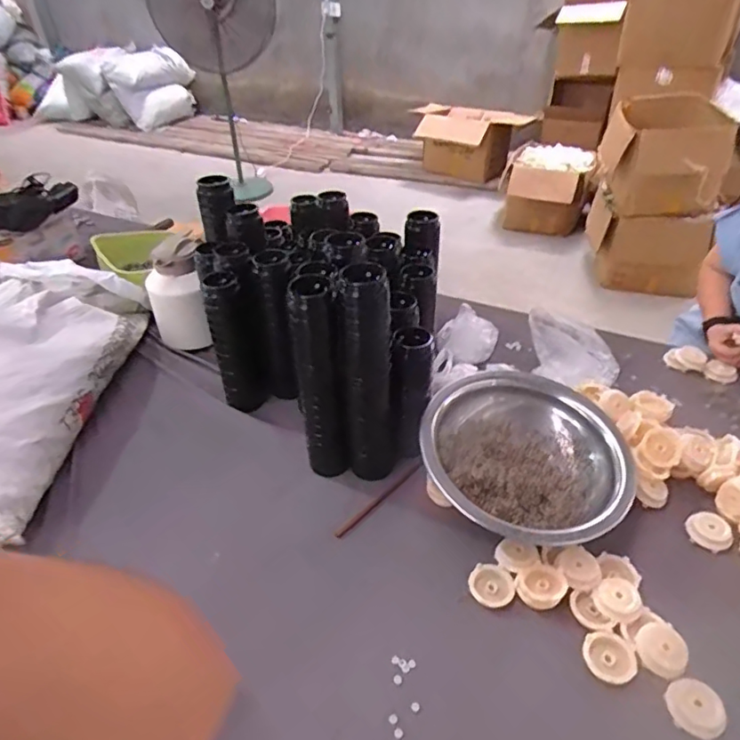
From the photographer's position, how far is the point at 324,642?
70.8 cm

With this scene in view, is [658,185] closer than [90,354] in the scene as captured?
No

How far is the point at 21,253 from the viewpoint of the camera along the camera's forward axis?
157.6 cm

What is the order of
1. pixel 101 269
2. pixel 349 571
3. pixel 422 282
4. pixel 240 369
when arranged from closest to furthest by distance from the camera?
pixel 349 571
pixel 422 282
pixel 240 369
pixel 101 269

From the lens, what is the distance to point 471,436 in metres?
0.865

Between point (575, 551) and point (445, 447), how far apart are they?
0.227 metres

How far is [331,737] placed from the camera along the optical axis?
0.614m

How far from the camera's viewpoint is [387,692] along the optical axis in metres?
0.652

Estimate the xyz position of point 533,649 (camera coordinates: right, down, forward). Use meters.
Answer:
(0.200, 0.343, 0.682)

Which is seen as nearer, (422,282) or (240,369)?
(422,282)

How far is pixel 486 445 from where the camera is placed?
85.4cm

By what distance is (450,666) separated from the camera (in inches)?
26.41

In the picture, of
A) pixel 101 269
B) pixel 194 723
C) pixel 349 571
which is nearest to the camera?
pixel 194 723

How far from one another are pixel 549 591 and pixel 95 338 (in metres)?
0.978

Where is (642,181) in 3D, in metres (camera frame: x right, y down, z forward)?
(1.162, -0.802, 2.368)

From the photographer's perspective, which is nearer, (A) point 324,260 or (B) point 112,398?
(A) point 324,260

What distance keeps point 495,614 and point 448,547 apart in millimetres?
110

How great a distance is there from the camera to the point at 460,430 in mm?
869

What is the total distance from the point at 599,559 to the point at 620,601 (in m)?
0.066

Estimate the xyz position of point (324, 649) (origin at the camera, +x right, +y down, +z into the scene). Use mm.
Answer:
(-58, 352, 699)

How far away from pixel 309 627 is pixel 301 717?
0.112 m

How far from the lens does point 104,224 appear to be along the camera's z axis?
6.570 ft

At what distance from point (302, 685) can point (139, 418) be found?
1.911 feet
